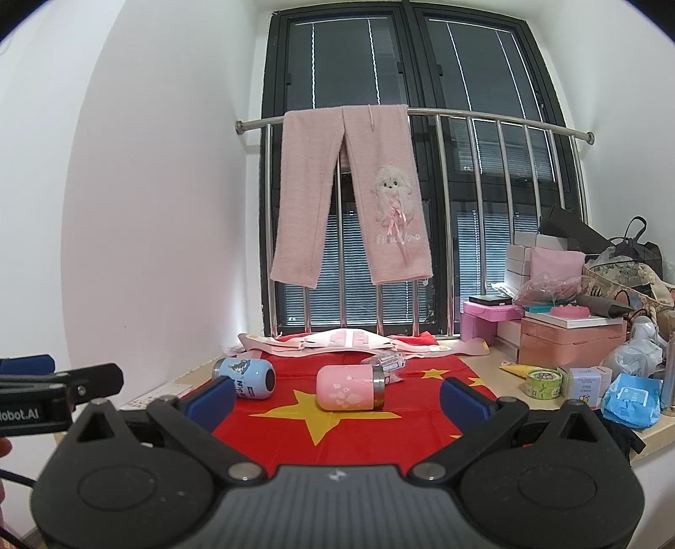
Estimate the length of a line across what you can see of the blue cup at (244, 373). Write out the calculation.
True size ≈ 7.8 cm
Edge pixels: (240, 398), (247, 357)
Apparent size = √((247 - 240)² + (398 - 357)²) = 42 px
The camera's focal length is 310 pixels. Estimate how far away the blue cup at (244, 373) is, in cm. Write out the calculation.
Distance from the camera = focal length · true size / apparent size = 310 · 7.8 / 42 = 57.6 cm
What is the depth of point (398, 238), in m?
0.936
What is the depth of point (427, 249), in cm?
97.6
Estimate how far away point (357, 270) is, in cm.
109.1
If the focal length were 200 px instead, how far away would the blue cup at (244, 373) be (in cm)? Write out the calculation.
Distance from the camera = focal length · true size / apparent size = 200 · 7.8 / 42 = 37.1 cm
